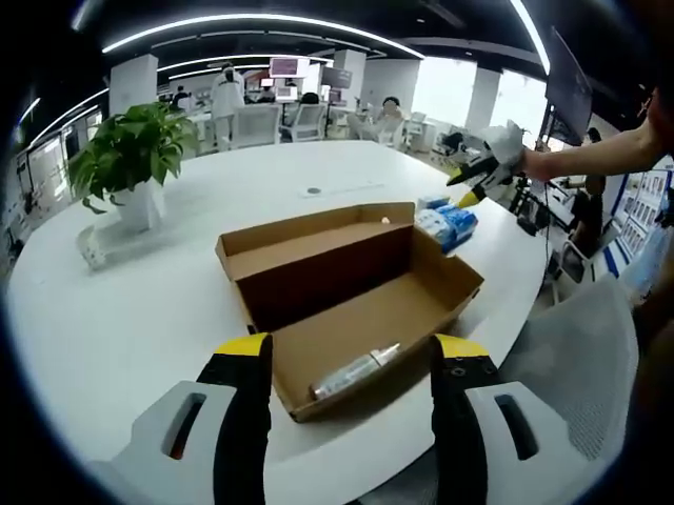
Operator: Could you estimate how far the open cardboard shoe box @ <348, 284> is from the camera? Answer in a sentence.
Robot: The open cardboard shoe box @ <348, 284> lies at roughly 33.8 cm from the camera.
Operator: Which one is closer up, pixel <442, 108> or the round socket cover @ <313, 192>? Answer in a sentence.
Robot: Of pixel <442, 108> and the round socket cover @ <313, 192>, the one in front from the camera's view is the round socket cover @ <313, 192>.
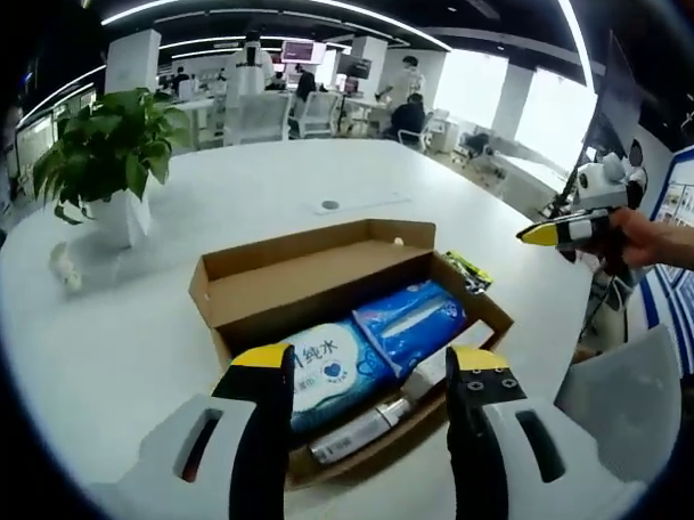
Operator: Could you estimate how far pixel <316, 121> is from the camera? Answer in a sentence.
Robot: Pixel <316, 121> lies at roughly 251.1 cm from the camera.
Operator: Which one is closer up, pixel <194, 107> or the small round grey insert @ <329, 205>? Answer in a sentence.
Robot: Of pixel <194, 107> and the small round grey insert @ <329, 205>, the one in front from the camera's view is the small round grey insert @ <329, 205>.
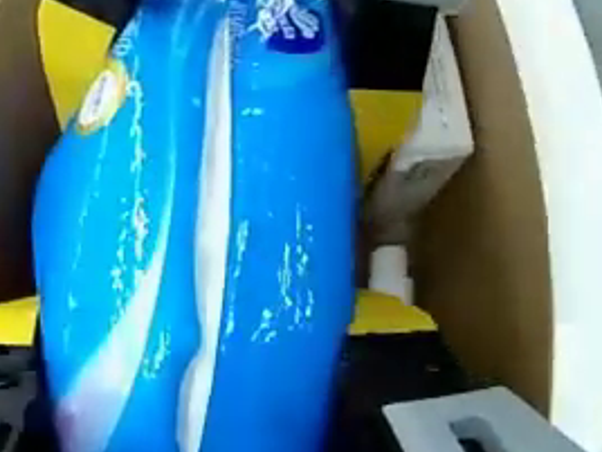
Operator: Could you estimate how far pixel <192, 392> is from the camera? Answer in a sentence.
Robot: Pixel <192, 392> lies at roughly 8.3 cm from the camera.
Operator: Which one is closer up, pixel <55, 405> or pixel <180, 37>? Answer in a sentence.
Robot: Of pixel <55, 405> and pixel <180, 37>, the one in front from the camera's view is pixel <55, 405>.
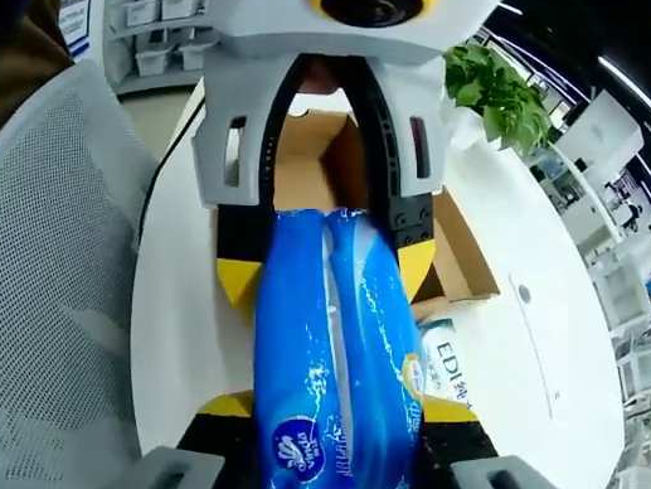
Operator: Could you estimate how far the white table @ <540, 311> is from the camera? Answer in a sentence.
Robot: The white table @ <540, 311> lies at roughly 38.2 cm from the camera.
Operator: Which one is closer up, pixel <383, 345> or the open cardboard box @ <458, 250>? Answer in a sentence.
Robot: Of pixel <383, 345> and the open cardboard box @ <458, 250>, the one in front from the camera's view is pixel <383, 345>.
